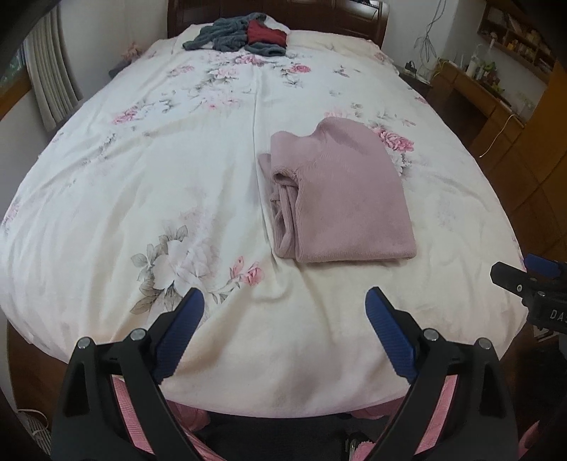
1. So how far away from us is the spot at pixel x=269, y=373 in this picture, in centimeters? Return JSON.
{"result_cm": 23.6}
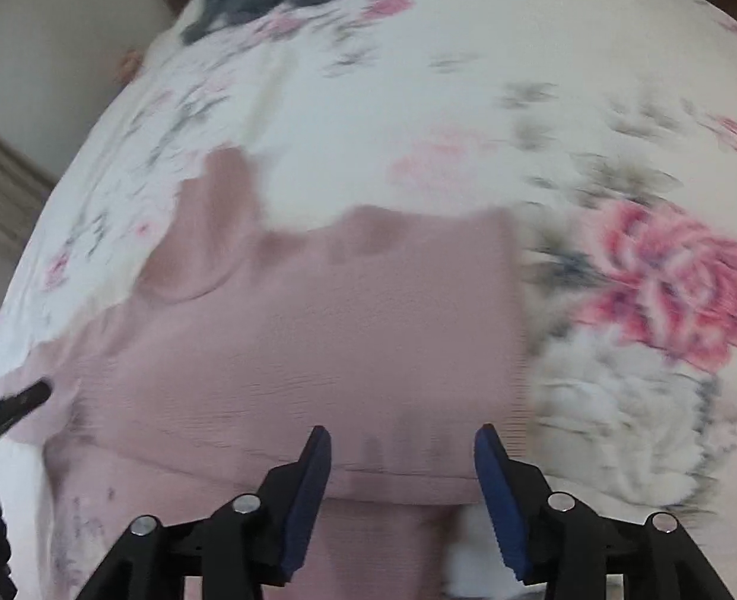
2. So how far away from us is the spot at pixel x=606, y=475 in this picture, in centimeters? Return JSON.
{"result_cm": 11.8}
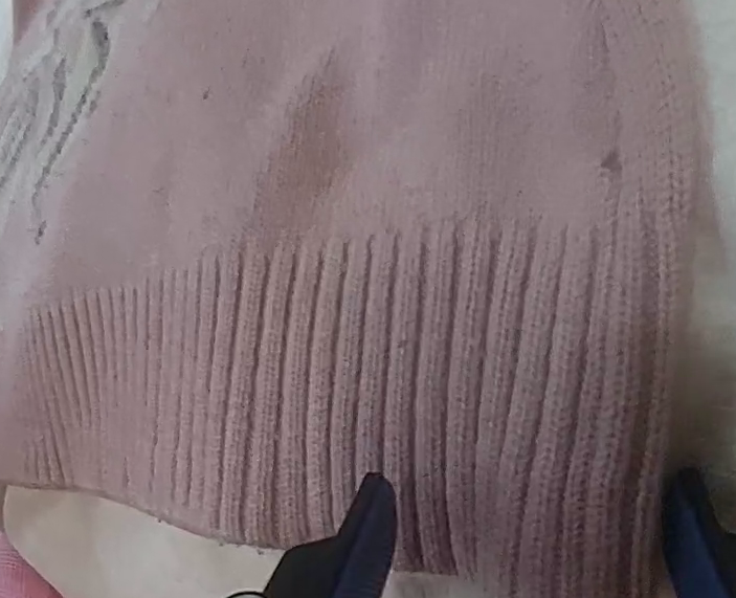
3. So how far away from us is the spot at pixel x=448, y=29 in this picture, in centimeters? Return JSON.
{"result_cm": 13.4}
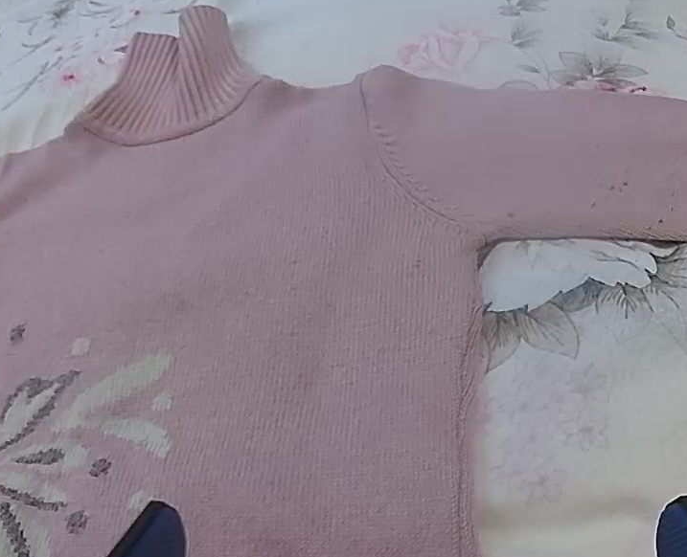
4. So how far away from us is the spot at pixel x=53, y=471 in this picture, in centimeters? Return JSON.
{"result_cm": 27.6}
